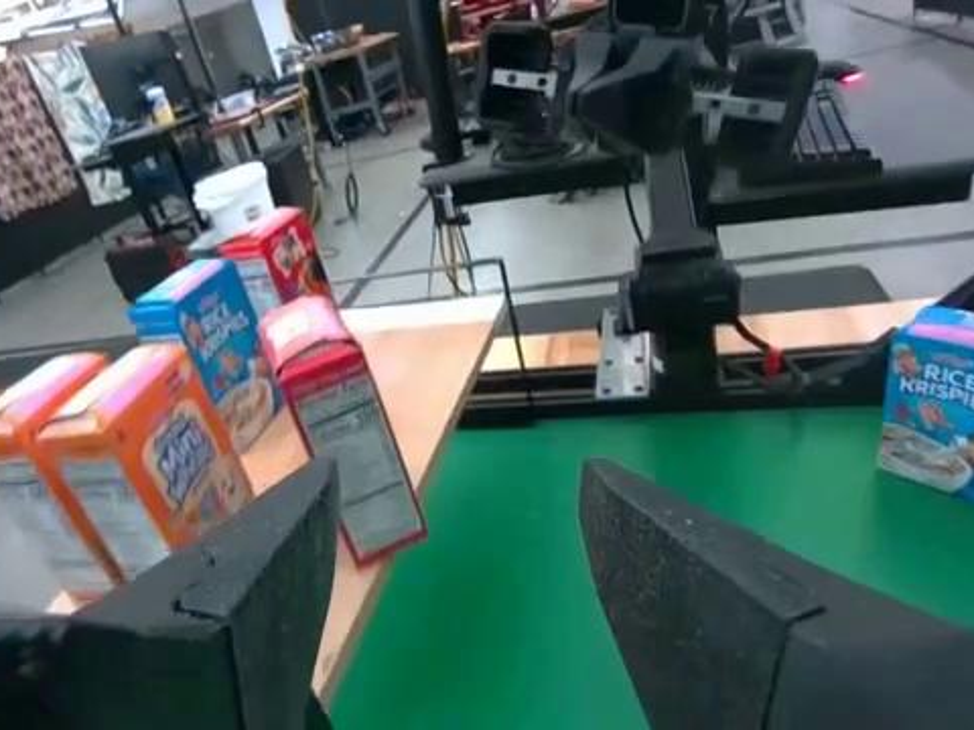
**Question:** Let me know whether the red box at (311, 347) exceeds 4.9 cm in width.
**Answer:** no

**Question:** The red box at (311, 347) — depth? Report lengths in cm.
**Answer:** 28.9 cm

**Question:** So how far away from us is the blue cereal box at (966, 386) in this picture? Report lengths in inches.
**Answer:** 16.5 in

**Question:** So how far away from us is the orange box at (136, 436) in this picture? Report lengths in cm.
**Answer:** 30.4 cm

